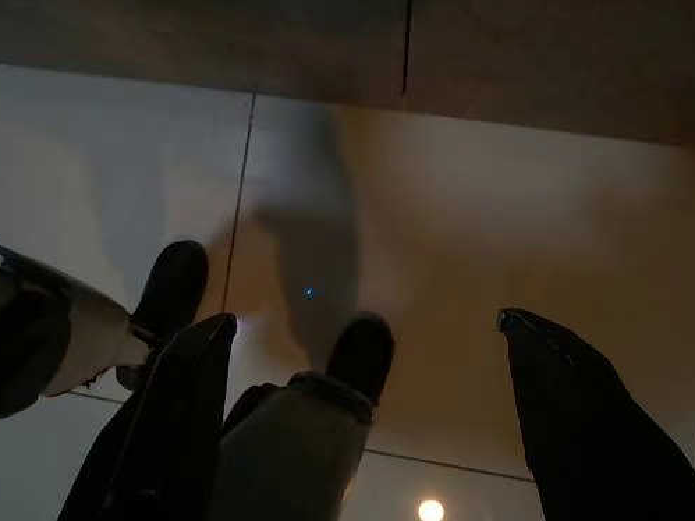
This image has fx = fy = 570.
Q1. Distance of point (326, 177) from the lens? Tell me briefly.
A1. Roughly 65.3 cm from the viewpoint.

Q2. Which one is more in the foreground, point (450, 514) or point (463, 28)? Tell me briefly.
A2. Point (463, 28), by the look of it.

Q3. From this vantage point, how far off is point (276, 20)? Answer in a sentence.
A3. Point (276, 20) sits about 39.2 cm away.

